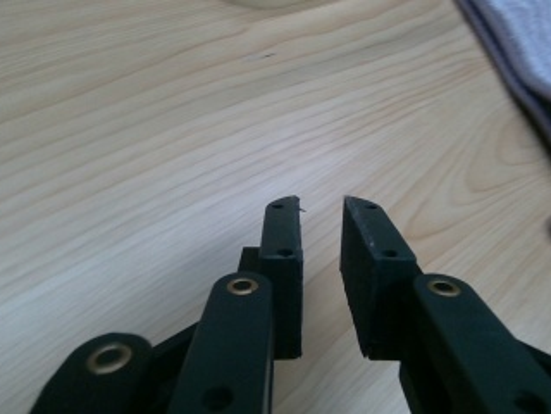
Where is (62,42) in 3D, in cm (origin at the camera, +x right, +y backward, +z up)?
(-9.2, -16.3, 7.1)

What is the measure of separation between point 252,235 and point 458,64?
6.76 inches

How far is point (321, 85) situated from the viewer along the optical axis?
182 millimetres

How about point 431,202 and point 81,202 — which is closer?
point 81,202

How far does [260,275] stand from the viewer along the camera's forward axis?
0.243 feet

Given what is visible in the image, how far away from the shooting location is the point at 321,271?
0.433 feet

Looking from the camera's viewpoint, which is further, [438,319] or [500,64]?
[500,64]

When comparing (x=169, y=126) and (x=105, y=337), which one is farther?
(x=169, y=126)

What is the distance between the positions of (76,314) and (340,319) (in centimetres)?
8.1

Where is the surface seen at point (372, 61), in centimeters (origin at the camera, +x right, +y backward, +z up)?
(5.3, -20.1, 7.9)

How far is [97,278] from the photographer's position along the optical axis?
0.379 feet

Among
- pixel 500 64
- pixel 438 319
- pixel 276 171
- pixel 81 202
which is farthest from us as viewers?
pixel 500 64

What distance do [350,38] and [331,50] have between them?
19 mm

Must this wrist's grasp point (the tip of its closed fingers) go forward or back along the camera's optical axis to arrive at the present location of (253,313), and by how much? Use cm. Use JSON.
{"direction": "back", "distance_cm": 4.9}

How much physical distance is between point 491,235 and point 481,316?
11.1cm

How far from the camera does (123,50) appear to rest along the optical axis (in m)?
0.167

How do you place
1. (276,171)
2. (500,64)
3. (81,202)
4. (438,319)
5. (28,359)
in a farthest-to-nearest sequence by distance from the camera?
(500,64) > (276,171) > (81,202) > (28,359) > (438,319)

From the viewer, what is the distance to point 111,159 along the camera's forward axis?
0.452 ft

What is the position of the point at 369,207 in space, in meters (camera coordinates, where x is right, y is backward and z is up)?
(0.024, -0.097, 0.000)

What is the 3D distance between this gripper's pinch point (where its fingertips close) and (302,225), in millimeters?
27

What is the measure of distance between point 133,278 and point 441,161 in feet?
0.463

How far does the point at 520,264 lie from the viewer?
0.152 m

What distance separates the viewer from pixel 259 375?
51mm

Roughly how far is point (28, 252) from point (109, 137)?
5.0 cm

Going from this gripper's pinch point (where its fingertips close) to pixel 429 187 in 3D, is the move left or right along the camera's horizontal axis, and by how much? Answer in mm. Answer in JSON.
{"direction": "right", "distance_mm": 56}

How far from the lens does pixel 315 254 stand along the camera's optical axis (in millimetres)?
135

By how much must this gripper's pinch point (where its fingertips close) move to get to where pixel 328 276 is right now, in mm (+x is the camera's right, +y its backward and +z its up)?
(6, -18, -17)
